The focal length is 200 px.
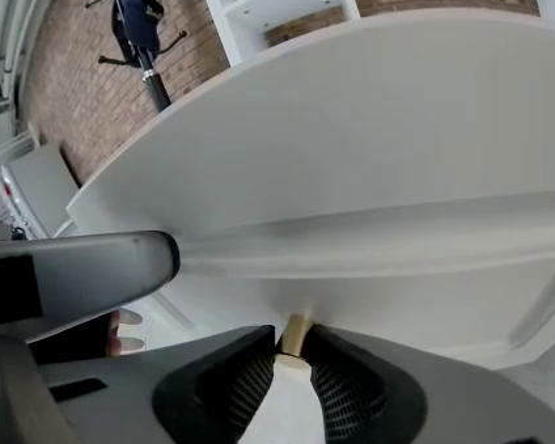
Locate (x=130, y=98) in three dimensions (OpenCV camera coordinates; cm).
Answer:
(-82.6, -68.5, 86.1)

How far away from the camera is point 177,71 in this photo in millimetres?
717

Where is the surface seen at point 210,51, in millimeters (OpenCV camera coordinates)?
(-281, -689, 639)

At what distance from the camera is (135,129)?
969mm

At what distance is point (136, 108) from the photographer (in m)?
0.88

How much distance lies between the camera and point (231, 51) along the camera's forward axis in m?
0.37

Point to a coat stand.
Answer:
[138,9]

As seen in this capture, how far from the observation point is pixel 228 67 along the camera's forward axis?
66.2cm

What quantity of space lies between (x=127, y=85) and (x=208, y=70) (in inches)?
22.13

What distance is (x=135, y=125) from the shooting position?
95.3 cm

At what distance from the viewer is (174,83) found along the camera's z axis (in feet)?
2.47

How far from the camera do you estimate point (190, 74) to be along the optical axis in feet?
2.34
